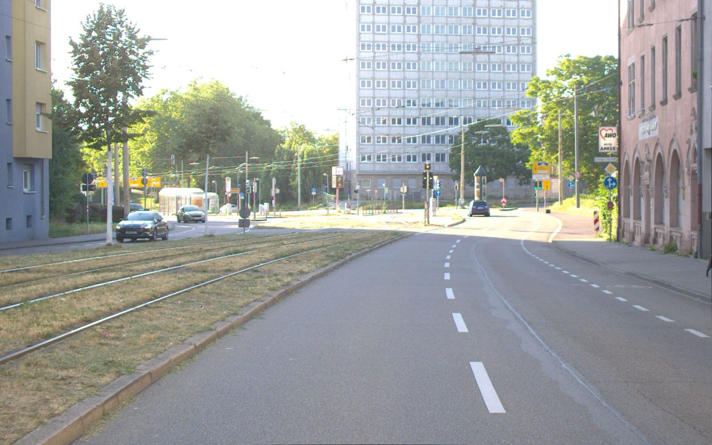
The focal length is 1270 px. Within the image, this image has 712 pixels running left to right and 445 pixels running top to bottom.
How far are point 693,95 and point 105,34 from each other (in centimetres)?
1959

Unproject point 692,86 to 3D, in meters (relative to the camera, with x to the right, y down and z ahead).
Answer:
(10.62, -4.09, 39.83)

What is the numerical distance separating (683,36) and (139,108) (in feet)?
58.2

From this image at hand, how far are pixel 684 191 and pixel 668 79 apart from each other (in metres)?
4.79

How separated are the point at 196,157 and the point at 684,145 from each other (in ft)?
79.9

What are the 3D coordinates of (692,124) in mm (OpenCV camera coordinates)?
(10339, -2834, 38728)

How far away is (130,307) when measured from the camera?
1614 centimetres

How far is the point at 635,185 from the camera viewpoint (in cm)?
5474

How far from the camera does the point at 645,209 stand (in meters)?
51.2

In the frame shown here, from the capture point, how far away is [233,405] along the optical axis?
956 cm

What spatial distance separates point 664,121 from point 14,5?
28.2m

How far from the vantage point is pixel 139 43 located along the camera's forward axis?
43.2 m

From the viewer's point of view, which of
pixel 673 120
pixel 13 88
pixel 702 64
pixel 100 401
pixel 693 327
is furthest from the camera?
pixel 13 88

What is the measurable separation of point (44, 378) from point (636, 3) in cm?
4759

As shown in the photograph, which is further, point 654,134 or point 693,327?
point 654,134

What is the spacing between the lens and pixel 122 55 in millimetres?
42757

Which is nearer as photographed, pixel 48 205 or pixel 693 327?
pixel 693 327

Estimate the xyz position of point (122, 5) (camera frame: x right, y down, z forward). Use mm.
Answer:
(-7880, -7190, 43325)

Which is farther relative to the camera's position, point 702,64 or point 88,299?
point 702,64

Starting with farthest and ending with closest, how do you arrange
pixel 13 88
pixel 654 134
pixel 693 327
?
pixel 13 88
pixel 654 134
pixel 693 327

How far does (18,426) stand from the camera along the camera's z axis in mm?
7875

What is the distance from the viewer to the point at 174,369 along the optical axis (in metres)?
11.2

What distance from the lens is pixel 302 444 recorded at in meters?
8.12
